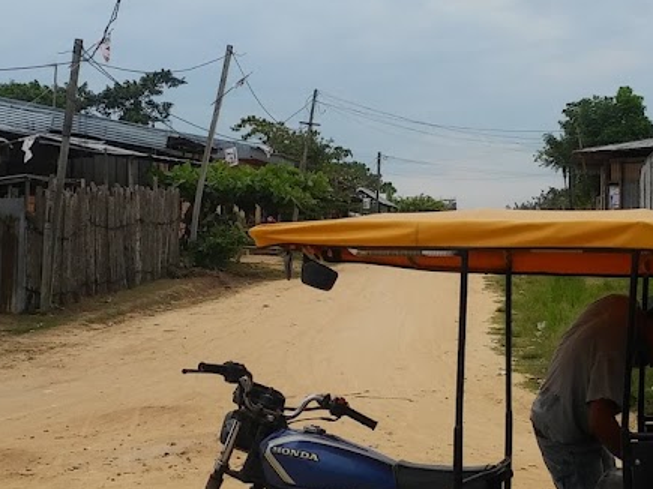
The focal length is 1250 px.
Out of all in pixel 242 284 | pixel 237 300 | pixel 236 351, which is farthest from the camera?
pixel 242 284

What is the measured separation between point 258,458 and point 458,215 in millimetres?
1234

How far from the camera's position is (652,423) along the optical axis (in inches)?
213

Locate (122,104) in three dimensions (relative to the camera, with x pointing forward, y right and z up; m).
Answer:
(51.78, -8.50, 5.84)

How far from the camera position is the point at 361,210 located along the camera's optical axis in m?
62.4

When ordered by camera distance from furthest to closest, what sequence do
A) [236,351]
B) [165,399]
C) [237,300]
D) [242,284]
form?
[242,284], [237,300], [236,351], [165,399]

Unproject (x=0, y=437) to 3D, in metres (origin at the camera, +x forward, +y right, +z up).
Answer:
(10.18, -2.66, -1.57)

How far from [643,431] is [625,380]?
0.29m

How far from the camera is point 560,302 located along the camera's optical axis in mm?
18632

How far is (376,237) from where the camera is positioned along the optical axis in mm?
4443

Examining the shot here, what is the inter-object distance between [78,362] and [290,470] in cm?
1101

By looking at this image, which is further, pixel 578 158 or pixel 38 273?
pixel 578 158

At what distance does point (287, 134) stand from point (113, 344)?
5265 centimetres

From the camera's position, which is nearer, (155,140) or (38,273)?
(38,273)

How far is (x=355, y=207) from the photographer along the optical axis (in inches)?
2457

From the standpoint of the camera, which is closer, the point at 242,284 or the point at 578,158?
the point at 242,284

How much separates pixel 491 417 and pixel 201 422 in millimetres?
2591

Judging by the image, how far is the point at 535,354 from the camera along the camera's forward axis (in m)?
15.2

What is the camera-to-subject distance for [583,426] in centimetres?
500

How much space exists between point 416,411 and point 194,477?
314 cm

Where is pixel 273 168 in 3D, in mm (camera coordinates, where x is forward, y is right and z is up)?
(36842, -1557, 2242)

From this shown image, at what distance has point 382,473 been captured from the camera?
15.4ft

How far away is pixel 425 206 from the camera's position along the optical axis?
6368cm
